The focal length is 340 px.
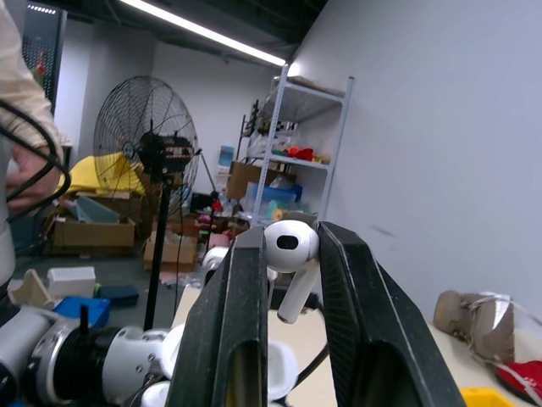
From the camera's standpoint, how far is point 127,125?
1073 millimetres

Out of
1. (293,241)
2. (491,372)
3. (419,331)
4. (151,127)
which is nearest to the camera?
(419,331)

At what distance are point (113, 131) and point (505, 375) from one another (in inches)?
46.78

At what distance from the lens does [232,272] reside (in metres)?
0.072

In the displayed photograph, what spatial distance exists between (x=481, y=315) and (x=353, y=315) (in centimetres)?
72.6

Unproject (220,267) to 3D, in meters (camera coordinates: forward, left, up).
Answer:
(0.078, 0.011, -0.015)

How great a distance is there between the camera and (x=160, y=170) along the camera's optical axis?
1.101m

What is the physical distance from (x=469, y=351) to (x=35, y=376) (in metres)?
0.722

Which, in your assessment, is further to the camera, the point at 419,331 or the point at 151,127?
the point at 151,127

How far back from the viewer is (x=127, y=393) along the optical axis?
0.868ft

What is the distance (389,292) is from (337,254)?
14 millimetres

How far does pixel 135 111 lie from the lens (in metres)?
1.061

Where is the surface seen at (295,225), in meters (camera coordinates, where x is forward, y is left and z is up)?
(0.101, -0.009, -0.006)

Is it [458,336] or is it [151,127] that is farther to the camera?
[151,127]

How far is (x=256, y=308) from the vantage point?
6.3cm

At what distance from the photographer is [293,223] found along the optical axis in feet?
0.334

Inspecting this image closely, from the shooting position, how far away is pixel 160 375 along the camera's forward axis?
26.1 cm

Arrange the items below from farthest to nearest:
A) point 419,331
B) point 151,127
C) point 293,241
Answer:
1. point 151,127
2. point 293,241
3. point 419,331

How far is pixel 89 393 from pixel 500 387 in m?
0.628

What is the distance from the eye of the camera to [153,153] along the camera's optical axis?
3.526 ft

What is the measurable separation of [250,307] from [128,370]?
0.257 meters

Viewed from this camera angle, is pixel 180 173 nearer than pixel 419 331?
No

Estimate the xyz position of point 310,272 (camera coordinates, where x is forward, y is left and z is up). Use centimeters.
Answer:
(10.7, -1.4, -2.2)
